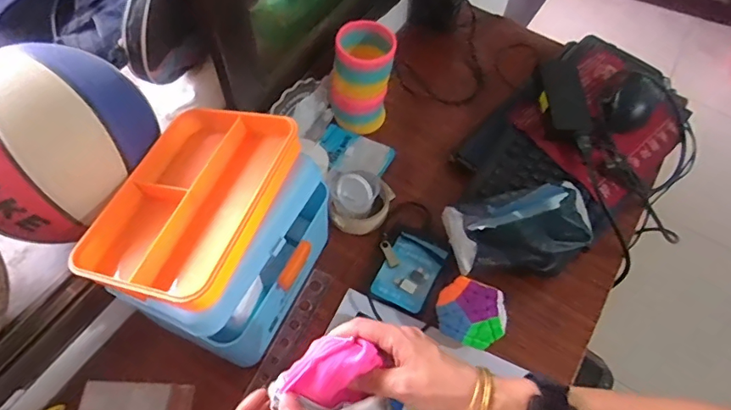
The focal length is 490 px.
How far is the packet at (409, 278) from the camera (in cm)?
63.7
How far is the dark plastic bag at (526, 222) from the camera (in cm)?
60.8
